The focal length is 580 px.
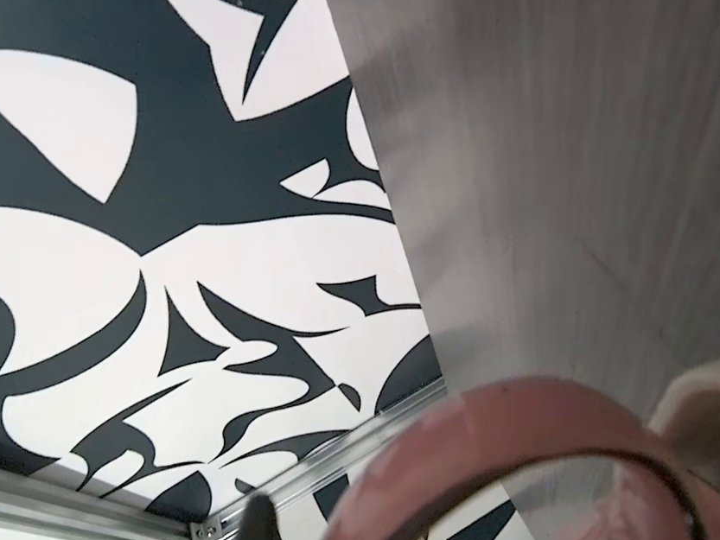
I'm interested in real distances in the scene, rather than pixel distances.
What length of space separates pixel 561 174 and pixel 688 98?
53mm

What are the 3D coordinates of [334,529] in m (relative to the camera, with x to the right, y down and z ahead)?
(-0.003, 0.032, 0.079)

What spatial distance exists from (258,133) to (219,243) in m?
0.10

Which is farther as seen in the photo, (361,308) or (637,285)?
(361,308)

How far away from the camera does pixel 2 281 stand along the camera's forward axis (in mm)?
366

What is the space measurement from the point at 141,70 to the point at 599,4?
0.880 ft

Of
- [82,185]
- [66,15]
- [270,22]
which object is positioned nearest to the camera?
[66,15]

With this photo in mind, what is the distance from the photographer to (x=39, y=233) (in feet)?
1.15

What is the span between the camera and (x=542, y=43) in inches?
4.34

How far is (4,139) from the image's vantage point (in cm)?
29.8

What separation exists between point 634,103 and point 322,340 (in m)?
0.51

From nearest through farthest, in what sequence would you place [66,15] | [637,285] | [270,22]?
[637,285], [66,15], [270,22]

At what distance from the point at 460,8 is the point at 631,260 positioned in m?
0.07

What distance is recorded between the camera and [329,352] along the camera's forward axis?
0.61 meters

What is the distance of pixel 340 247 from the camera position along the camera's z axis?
487 millimetres

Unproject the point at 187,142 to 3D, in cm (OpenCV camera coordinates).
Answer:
(-10.5, -7.3, 34.6)

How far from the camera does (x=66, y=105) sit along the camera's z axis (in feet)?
0.97

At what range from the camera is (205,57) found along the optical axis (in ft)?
1.01

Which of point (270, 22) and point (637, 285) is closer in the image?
point (637, 285)

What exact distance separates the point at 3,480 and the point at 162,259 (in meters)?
0.25

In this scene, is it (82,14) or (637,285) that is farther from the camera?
(82,14)

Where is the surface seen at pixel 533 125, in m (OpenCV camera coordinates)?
(0.040, -0.032, 0.134)

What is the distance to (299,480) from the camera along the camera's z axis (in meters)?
0.80
